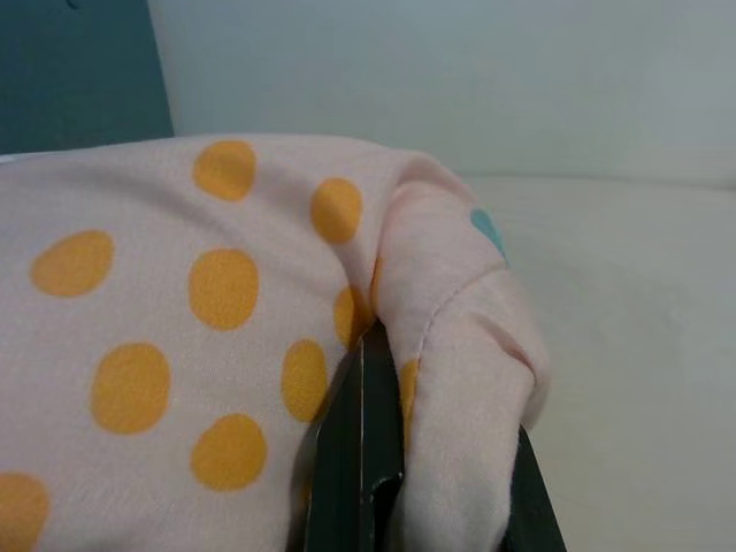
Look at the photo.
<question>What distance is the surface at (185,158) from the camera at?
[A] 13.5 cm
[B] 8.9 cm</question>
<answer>B</answer>
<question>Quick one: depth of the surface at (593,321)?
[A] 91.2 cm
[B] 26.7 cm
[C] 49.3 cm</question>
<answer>C</answer>
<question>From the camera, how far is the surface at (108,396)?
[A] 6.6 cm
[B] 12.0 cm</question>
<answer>A</answer>
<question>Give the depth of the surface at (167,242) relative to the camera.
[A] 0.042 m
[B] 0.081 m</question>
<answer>B</answer>
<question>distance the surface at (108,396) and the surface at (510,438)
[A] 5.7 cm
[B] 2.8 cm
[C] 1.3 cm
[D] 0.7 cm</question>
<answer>A</answer>
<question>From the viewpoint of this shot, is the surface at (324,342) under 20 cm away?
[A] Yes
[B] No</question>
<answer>A</answer>
